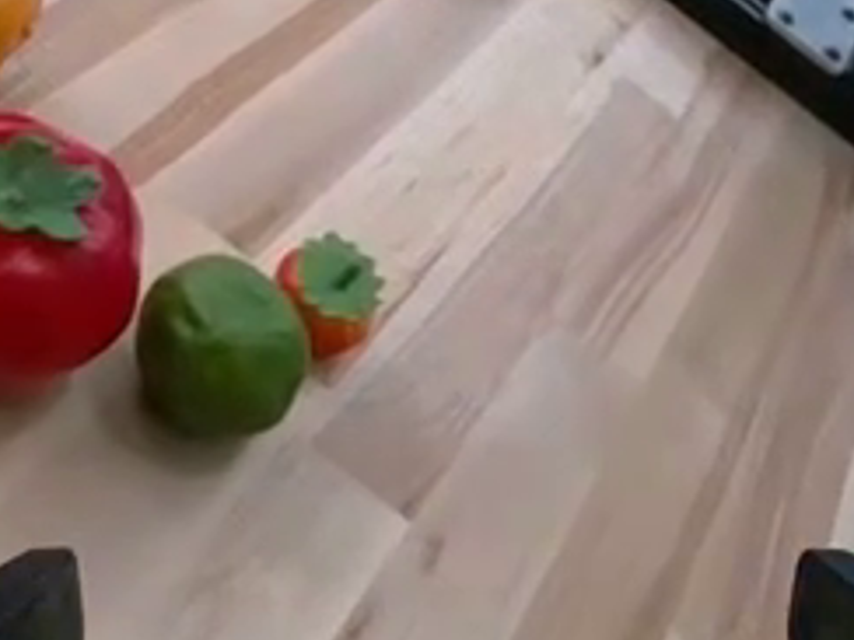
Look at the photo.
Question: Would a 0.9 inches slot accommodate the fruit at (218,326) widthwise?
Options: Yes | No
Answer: No

